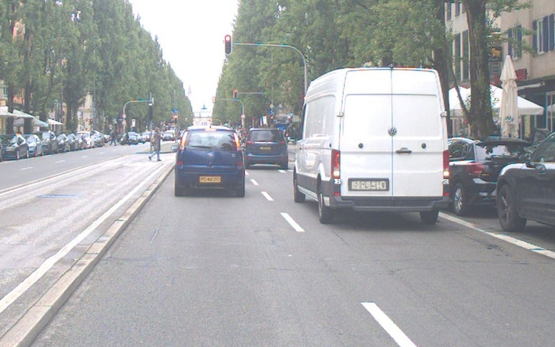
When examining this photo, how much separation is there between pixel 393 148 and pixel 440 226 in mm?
1674

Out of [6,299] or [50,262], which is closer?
[6,299]

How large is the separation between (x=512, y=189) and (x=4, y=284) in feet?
29.1

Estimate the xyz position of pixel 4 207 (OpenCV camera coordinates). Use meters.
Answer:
(-5.03, 0.60, 16.37)

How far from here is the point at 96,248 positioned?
11.0 meters

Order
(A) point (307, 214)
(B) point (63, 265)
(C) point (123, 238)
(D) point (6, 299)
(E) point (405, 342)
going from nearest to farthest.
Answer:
(E) point (405, 342), (D) point (6, 299), (B) point (63, 265), (C) point (123, 238), (A) point (307, 214)

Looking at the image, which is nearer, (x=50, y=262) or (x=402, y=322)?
(x=402, y=322)

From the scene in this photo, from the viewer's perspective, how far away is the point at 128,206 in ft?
54.8

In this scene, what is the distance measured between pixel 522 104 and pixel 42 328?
116 feet

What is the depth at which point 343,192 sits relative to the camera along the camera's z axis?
46.9ft

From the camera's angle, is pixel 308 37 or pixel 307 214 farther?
pixel 308 37

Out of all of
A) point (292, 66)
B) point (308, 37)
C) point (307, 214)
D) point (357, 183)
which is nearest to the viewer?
point (357, 183)

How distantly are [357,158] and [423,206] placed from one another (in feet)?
4.20

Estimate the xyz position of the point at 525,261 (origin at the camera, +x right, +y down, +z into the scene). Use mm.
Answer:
(2992, 1006, 11102)

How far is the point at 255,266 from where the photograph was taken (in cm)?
1032

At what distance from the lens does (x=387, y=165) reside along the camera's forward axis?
14.4 metres

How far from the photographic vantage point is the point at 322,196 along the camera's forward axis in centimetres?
1596

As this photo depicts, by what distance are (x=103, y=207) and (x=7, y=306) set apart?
9.53m

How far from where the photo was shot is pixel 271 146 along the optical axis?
118ft

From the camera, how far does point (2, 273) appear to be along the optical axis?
8.81m

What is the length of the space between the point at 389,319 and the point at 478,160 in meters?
9.77

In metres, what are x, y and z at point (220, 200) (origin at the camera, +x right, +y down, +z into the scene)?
(-1.26, 0.57, 19.67)

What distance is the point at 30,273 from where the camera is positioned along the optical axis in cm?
894
